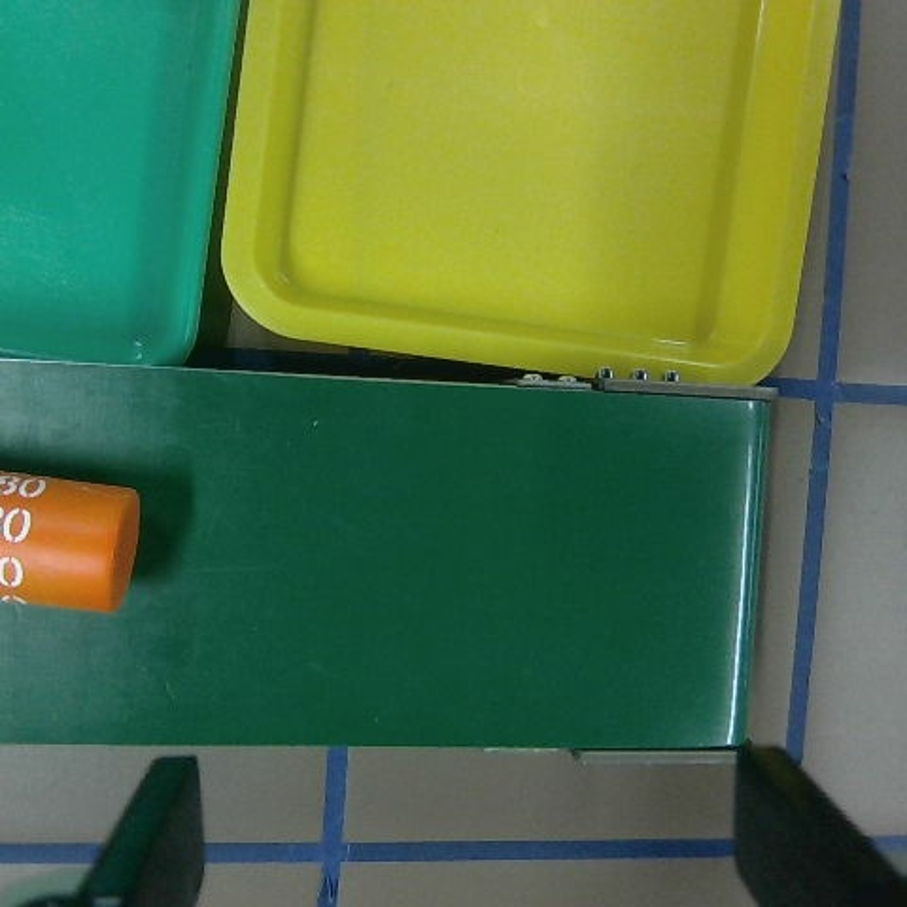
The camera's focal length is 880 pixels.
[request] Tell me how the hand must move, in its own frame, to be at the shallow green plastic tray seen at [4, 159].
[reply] left by 19 cm / up by 16 cm / forward by 25 cm
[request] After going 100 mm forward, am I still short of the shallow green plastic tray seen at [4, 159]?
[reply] yes
